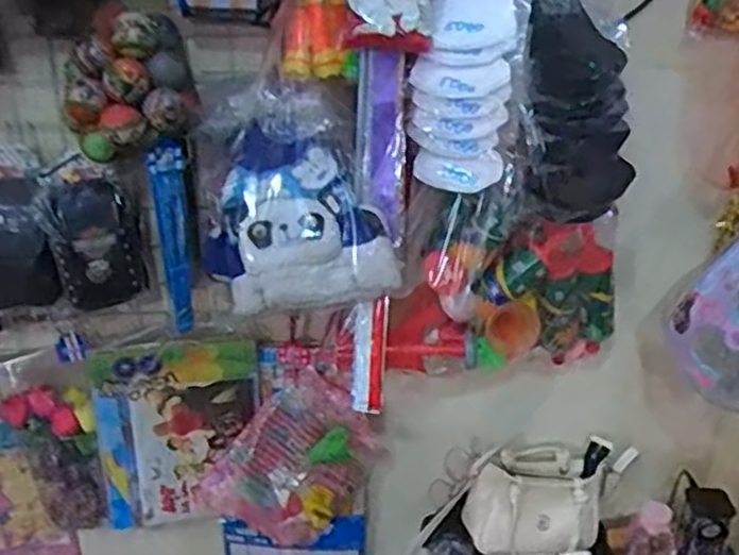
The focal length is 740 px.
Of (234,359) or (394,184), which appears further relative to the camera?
(234,359)

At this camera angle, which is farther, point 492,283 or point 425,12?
point 492,283

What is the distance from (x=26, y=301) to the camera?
1.035 m

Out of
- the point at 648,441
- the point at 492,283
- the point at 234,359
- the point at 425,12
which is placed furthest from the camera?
the point at 648,441

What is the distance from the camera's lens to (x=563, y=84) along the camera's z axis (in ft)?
2.981

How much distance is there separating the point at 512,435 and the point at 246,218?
0.629 meters

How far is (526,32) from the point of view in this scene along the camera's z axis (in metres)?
0.864

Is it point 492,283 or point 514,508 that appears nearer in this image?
point 492,283

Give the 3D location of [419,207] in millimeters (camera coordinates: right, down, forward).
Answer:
(68, -94, 1006)

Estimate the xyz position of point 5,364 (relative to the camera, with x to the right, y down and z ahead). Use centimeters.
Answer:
(-56.8, 13.5, 115.7)

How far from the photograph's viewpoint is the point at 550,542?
4.001 ft

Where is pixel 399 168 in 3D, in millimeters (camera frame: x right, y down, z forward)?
(39, -140, 954)

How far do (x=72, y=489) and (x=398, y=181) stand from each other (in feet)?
2.352

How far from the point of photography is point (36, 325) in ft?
3.653

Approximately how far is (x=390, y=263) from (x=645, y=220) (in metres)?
0.421

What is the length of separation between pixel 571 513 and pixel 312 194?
70.9 centimetres

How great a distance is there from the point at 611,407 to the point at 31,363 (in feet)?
3.085

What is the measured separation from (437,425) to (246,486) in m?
0.347

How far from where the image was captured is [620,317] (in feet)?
3.899

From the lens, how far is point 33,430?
118.0 cm

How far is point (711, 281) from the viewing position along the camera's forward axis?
972 mm

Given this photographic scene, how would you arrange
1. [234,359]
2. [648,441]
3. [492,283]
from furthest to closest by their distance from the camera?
[648,441] → [234,359] → [492,283]

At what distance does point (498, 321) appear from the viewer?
1003 mm
